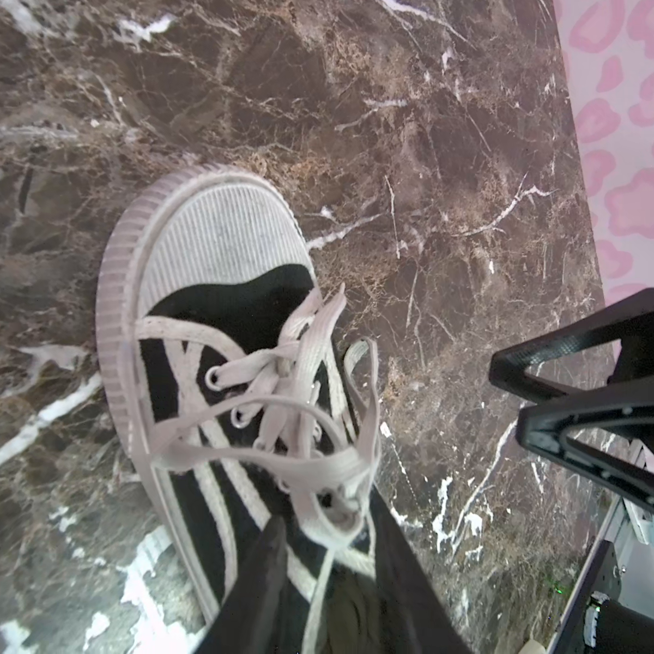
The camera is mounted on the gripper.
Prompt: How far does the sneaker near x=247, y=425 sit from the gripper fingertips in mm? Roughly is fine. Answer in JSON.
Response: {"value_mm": 56}

